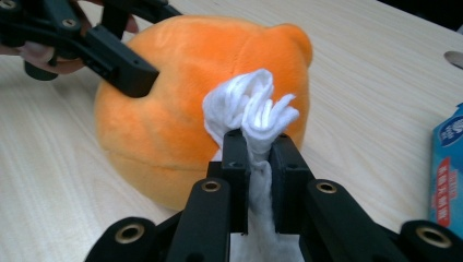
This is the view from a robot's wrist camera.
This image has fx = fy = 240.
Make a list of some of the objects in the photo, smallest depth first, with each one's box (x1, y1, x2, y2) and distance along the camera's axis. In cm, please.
1. orange plush toy: [95, 15, 312, 210], 12.7 cm
2. blue carton: [429, 104, 463, 238], 17.8 cm

